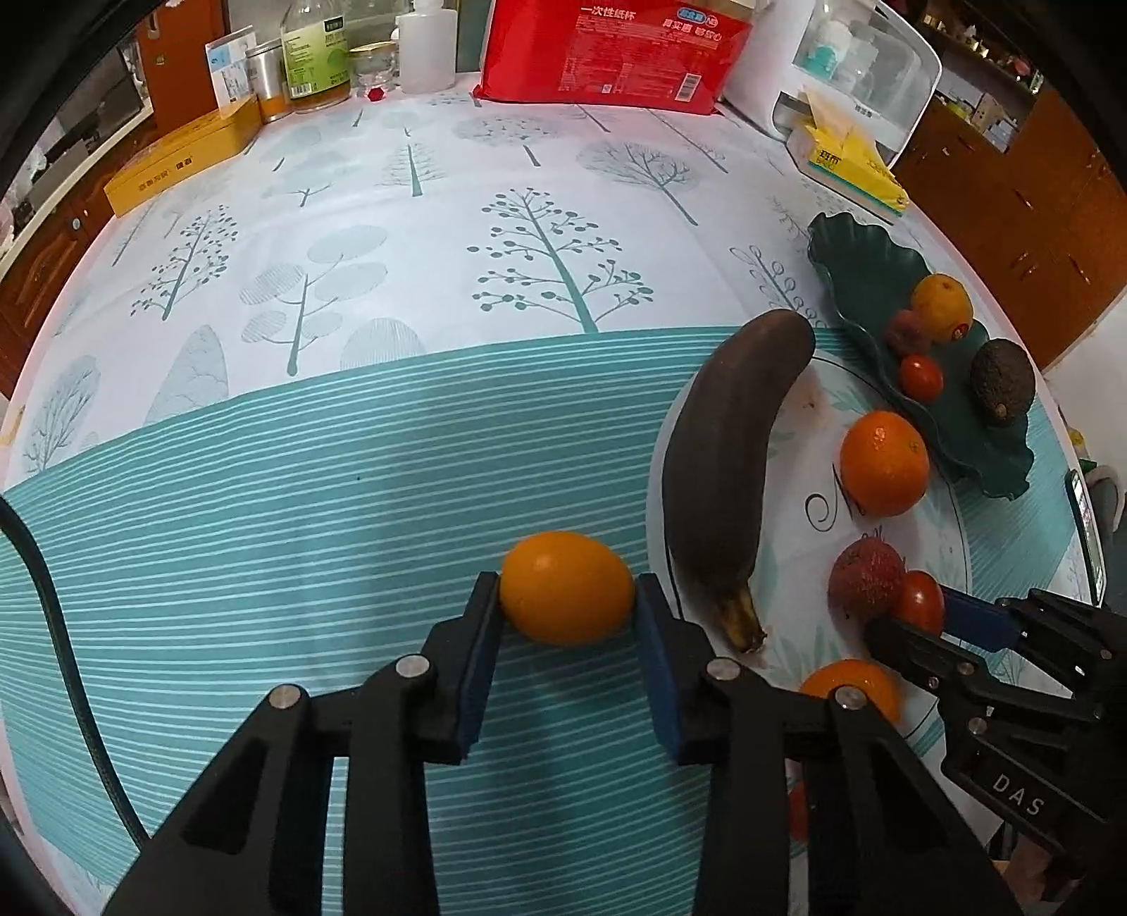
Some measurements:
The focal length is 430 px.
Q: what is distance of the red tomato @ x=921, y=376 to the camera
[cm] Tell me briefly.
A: 17.6 centimetres from the camera.
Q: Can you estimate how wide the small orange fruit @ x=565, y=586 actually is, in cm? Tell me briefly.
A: roughly 3.5 centimetres
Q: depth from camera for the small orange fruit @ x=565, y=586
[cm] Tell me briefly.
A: 10.3 centimetres.
